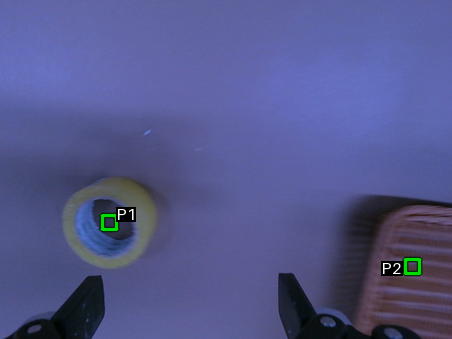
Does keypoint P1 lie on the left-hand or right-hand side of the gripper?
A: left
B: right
A: left
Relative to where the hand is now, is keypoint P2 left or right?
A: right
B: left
A: right
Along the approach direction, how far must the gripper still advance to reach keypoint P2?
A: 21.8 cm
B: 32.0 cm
A: 21.8 cm
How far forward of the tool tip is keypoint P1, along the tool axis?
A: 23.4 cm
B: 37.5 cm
A: 23.4 cm
